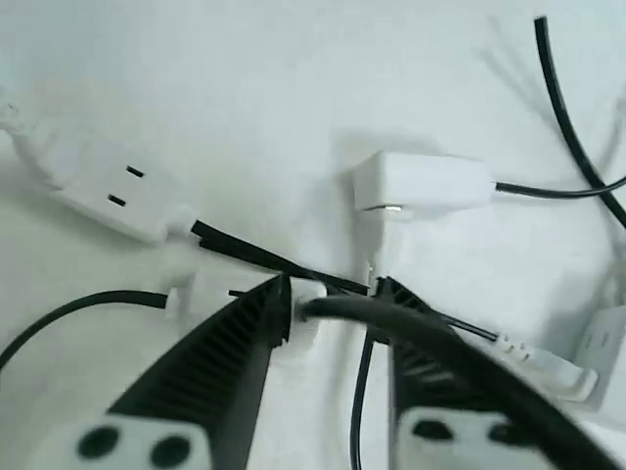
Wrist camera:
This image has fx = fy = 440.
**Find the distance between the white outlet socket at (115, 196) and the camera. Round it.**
It's about 16 centimeters away.

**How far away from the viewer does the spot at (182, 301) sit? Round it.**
About 17 centimeters.

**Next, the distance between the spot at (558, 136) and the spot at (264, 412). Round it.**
My estimate is 19 centimeters.

